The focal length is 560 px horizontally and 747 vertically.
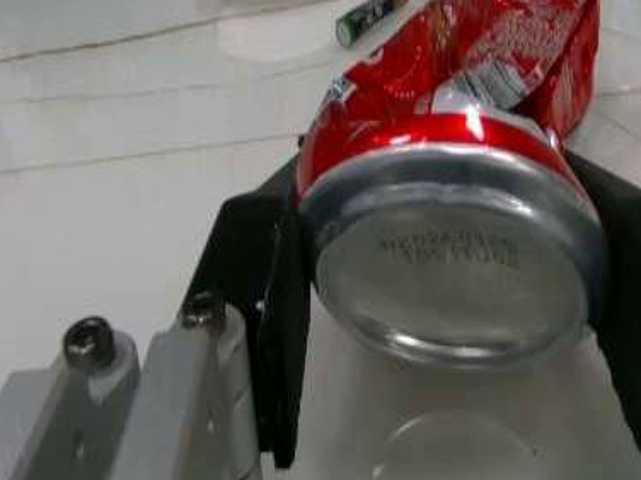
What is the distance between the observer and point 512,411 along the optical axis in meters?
0.12

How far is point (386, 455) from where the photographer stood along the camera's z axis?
0.12 m

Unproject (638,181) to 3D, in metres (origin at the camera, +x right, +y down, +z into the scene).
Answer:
(0.092, -0.013, 0.151)

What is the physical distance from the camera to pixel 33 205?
0.691 feet

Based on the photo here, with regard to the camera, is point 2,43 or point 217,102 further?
point 2,43

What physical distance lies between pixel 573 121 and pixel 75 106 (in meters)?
0.21

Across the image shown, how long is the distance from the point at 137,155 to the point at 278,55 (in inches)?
2.85

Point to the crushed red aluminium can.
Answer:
[456,182]

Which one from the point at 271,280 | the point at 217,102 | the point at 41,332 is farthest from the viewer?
the point at 217,102

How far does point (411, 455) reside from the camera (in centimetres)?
11.6

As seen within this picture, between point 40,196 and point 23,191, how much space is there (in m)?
0.01

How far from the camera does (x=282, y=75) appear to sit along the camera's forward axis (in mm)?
238

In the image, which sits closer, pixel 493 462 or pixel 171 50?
pixel 493 462

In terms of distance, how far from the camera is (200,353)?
0.273 ft

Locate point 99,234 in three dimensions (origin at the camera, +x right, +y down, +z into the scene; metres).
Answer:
(-0.072, -0.002, 0.190)

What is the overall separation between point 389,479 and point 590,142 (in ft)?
0.35

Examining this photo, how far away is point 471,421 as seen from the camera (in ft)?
0.39

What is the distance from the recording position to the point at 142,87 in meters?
0.26
